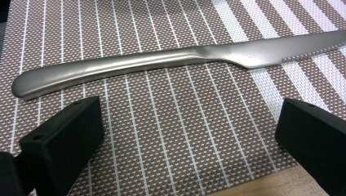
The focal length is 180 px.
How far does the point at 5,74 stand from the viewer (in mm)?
111

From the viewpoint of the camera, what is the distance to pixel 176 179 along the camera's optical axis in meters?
0.087

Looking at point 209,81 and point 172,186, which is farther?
point 209,81

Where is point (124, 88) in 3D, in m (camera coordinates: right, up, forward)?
(-0.030, 0.006, 0.108)

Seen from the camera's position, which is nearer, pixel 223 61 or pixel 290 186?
pixel 290 186

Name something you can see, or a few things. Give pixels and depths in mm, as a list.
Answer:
- knife (163,60): 110 mm
- placemat (171,139): 95 mm

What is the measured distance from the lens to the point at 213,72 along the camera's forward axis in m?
0.113

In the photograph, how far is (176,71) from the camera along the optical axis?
11.3 cm

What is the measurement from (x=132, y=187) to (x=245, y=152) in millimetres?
60

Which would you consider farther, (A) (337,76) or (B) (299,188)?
(A) (337,76)

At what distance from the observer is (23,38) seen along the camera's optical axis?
0.124 m

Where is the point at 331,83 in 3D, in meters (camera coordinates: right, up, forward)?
(0.099, 0.009, 0.110)

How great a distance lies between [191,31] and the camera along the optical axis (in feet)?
0.417

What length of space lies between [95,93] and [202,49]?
0.071m

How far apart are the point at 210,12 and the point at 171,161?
0.367 ft

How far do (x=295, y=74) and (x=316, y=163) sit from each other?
6.6 centimetres

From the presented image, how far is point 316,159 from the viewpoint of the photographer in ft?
0.216

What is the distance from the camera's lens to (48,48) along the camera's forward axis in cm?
12.0
